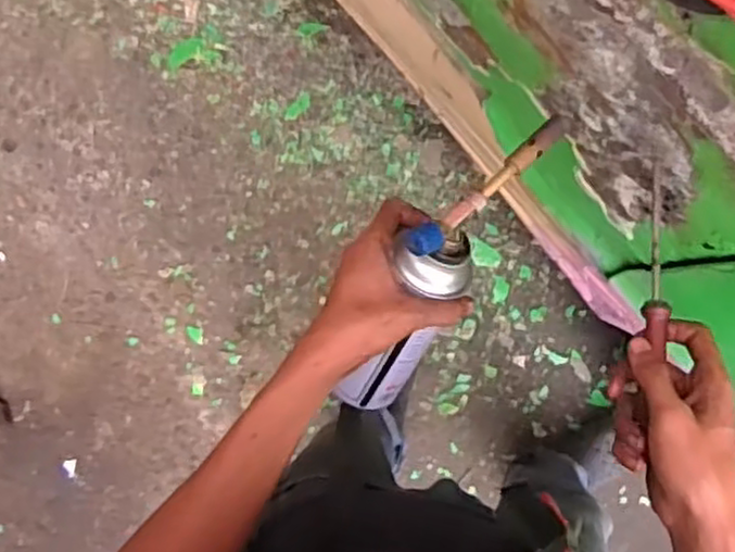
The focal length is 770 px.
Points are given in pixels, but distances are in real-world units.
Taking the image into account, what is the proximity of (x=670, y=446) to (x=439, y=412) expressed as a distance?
94.5 centimetres

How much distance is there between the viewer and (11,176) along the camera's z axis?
139.4cm

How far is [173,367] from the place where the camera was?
4.560 ft

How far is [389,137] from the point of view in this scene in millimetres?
1389

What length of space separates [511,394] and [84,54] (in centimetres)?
98.2

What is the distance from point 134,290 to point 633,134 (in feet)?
3.42

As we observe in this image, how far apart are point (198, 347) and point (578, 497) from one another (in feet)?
2.44

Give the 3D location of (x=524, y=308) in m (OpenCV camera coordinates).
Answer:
(0.285, 0.058, 1.394)

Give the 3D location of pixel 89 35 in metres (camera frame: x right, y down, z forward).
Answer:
(-0.500, -0.432, 1.384)

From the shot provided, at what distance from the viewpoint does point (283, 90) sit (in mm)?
1388

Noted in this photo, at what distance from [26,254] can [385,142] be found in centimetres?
68.8

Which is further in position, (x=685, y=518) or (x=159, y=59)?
(x=159, y=59)

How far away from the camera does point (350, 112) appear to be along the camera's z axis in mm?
1392

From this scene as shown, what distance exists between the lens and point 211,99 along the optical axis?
138.4cm

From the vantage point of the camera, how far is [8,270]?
1414mm

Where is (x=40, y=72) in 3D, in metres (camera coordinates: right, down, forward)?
(-0.584, -0.364, 1.376)

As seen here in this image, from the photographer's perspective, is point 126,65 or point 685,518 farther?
point 126,65

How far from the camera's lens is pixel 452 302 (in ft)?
1.79

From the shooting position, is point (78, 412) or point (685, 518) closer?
point (685, 518)

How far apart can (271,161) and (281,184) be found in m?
0.04

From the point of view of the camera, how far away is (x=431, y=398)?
55.24 inches
